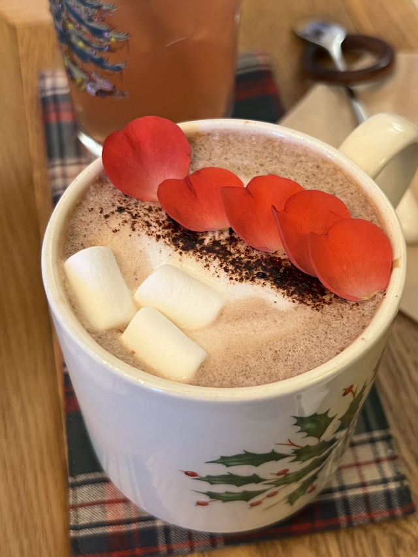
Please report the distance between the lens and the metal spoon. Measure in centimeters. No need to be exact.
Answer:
38 centimeters.
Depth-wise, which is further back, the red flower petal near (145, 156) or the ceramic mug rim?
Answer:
The red flower petal.
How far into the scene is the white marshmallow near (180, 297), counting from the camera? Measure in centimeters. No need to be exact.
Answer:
23 centimeters.
